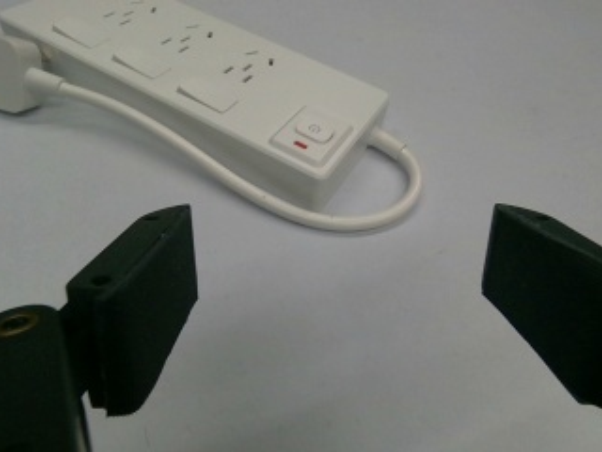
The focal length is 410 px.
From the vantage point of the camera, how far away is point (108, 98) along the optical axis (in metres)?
0.207

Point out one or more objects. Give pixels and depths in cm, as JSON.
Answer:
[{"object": "rocker switch", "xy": [311, 132], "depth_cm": 19.8}]

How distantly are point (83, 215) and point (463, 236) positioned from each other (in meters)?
0.181

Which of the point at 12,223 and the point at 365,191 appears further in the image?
the point at 365,191

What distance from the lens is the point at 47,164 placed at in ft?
0.660

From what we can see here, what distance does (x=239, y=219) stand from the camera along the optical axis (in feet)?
0.634

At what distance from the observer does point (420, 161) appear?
235 millimetres

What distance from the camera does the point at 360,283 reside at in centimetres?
18.0

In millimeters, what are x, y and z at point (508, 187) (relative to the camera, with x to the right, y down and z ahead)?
(120, -22, 231)

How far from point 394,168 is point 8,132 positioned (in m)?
0.202

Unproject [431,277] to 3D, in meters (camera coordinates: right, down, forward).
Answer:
(0.060, 0.024, 0.186)

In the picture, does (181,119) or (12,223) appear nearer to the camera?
(12,223)

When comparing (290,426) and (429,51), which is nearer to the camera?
(290,426)

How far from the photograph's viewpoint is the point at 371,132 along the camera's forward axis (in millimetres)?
225

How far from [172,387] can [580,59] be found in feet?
1.326

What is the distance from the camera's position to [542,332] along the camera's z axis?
83 mm

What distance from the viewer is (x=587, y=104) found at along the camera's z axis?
0.299m

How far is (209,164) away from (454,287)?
0.421 feet
